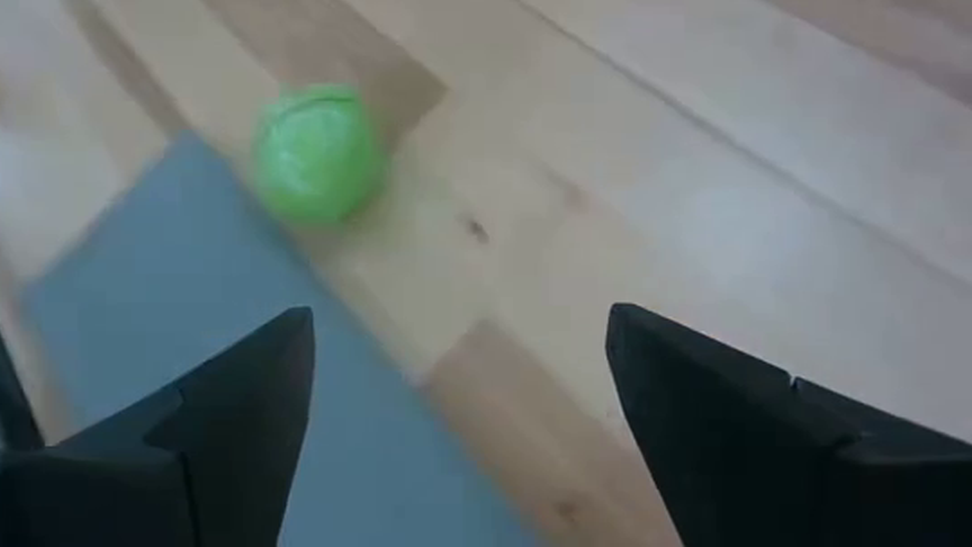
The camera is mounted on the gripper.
If you ran np.fliplr on the photo, which side would the light green toy appear on, right or left?
Answer: right
The light green toy would end up on which side, right or left, if the picture were turned through 180°?
Answer: right
